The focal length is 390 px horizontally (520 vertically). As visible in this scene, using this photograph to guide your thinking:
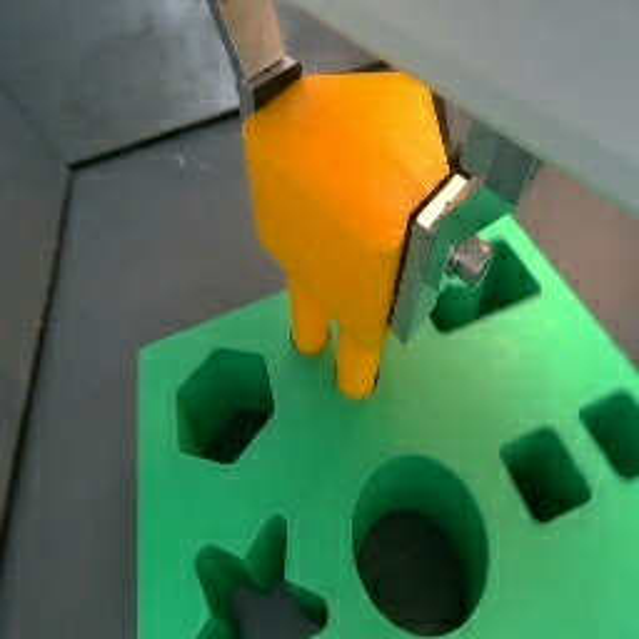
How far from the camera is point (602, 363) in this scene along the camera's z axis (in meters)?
0.181

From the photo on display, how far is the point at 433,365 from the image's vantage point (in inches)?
7.55

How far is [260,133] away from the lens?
129mm

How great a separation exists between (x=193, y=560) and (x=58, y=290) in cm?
25.5

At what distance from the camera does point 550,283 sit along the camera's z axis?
0.685 ft

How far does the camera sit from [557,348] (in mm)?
188

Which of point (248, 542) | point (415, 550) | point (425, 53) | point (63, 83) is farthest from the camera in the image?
point (63, 83)

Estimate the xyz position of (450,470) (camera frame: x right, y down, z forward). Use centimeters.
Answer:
(5.9, 4.7, 16.6)

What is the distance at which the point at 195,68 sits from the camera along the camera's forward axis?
42.5 centimetres

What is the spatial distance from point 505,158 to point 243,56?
0.087 m

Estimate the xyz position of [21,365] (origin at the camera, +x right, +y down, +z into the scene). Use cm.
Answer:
(-20.7, 2.3, 27.6)

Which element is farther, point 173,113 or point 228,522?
point 173,113

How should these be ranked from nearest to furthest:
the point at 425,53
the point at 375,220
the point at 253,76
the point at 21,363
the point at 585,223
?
1. the point at 425,53
2. the point at 375,220
3. the point at 253,76
4. the point at 21,363
5. the point at 585,223

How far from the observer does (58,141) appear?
0.416 meters

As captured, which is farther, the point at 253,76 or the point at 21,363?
the point at 21,363

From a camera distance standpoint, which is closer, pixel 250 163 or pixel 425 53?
pixel 425 53

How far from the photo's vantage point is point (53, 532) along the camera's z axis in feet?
0.734

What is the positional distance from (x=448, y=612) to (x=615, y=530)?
2.97 inches

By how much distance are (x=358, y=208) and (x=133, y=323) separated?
0.241 m

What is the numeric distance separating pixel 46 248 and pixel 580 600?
40.8cm

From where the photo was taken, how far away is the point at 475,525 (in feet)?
0.530

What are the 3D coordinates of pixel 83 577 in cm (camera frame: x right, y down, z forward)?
(-12.4, 10.4, 20.9)

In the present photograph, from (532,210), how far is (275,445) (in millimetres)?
258
